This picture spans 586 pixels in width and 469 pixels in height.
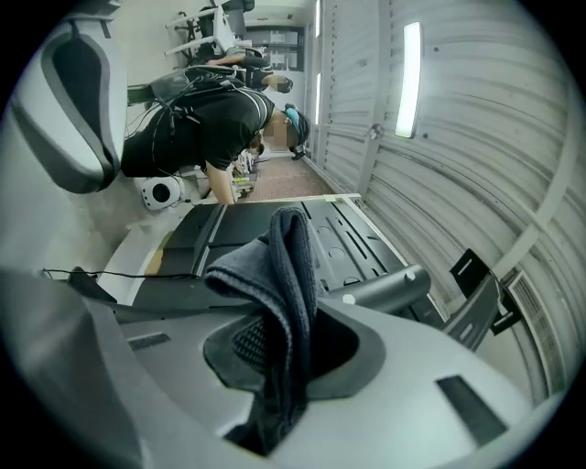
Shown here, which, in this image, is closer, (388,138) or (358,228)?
(358,228)

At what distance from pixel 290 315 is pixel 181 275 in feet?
1.01

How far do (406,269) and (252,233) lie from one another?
372 mm

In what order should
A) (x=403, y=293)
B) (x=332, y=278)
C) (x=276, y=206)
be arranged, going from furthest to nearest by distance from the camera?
(x=276, y=206) > (x=332, y=278) > (x=403, y=293)

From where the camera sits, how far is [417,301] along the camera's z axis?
0.13m

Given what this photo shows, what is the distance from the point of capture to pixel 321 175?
10.294 feet

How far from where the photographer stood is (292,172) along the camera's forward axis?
3.43m

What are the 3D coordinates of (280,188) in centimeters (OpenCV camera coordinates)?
(-31.4, -84.6, 266.3)

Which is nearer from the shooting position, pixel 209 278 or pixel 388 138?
pixel 209 278

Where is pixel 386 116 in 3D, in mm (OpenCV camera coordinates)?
(1221, -1543, 1348)

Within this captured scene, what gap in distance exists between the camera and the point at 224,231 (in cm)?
39.7

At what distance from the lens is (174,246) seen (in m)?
0.29

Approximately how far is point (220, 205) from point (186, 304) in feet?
1.31

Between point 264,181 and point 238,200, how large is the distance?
0.91m

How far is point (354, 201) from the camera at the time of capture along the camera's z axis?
1024 millimetres

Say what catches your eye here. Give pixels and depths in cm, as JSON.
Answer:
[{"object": "cloth", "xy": [286, 276], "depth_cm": 7.7}]

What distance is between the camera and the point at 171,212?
4.642 feet

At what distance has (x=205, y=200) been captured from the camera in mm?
2080
